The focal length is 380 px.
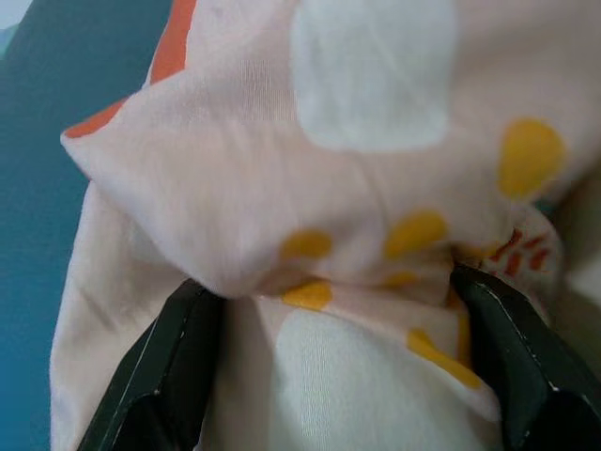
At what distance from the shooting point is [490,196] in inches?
3.00

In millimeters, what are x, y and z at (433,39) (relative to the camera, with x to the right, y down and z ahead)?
(23, -32, 68)

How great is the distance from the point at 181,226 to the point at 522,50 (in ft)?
0.238

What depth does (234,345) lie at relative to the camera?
88 millimetres

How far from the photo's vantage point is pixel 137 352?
0.237ft

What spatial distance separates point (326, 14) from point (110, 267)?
3.09 inches

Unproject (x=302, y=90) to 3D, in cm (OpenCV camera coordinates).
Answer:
(0.0, -2.4, 7.3)

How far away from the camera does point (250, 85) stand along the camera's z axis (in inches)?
2.95

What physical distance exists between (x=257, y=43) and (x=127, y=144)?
0.034 m

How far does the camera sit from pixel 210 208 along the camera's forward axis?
0.076 metres

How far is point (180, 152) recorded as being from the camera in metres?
0.078

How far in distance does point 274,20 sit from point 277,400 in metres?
0.078

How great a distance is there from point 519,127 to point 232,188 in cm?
5.5

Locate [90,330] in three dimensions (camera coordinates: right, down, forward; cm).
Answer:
(-5.5, 2.9, 9.7)

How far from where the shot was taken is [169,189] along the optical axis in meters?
0.077

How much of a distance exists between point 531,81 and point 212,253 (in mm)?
70

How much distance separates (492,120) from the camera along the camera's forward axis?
0.069 meters

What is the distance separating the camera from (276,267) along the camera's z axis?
80 mm
